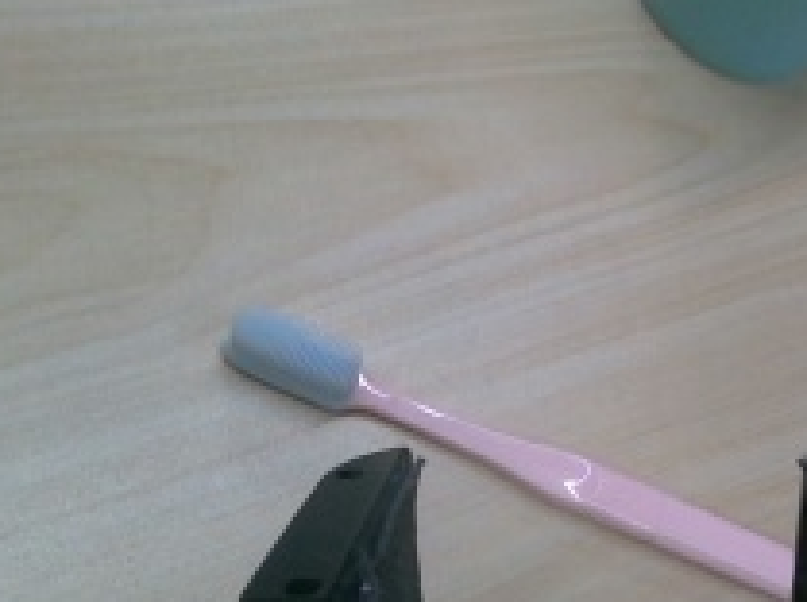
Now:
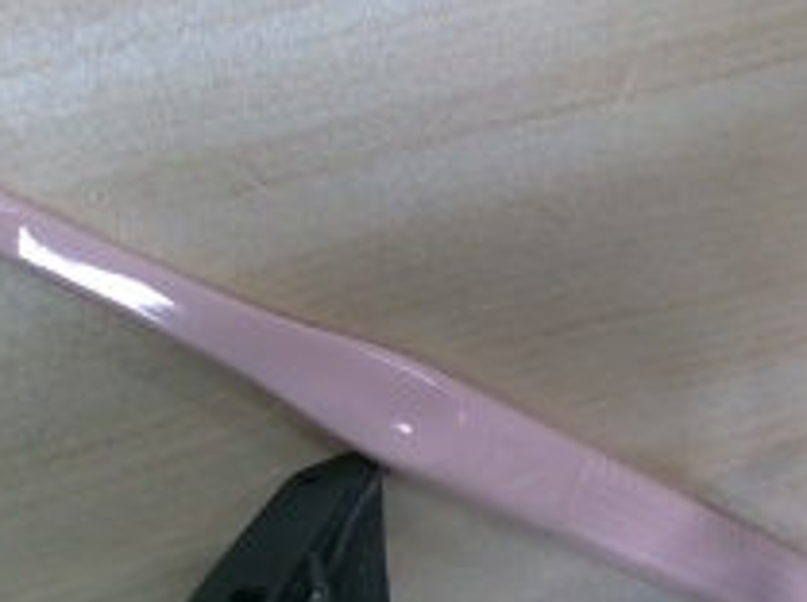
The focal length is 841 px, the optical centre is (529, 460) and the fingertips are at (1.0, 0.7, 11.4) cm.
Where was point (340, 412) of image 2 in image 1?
[538, 478]
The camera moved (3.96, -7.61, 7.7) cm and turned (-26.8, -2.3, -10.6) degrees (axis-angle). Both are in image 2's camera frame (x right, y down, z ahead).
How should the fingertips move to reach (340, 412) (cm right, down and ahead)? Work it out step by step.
In image 1: (538, 478)
Lens distortion: small
Without the rotation = (538, 478) rotated by (26.8, 2.3, 10.6) degrees = (611, 65)
Shift in y = 65 - 412 = -347 px
Pixels from centre = 65 - 460 = -395 px
Depth = (focal length * move down - pixels from centre * move ahead) / shift = (841 * (-7.61) - (-395) * 7.7) / (-347) = (-6400.01 - (-3041.5)) / (-347) = -3358.51 / (-347) = 9.7 cm
Right of the camera = (x - centre x) * depth / focal length = (340 - 529) * 9.7 / 841 = -2.2 cm
Down from the camera = (y - centre y) * depth / focal length = (412 - 460) * 9.7 / 841 = -0.6 cm
From the fingertips = (right, down, depth) - fingertips = (-2.2, -0.6, 9.7) - (1.0, 0.7, 11.4) = (-3.2, -1.3, -1.7) cm
Would closing now pinch that exact spot? maybe
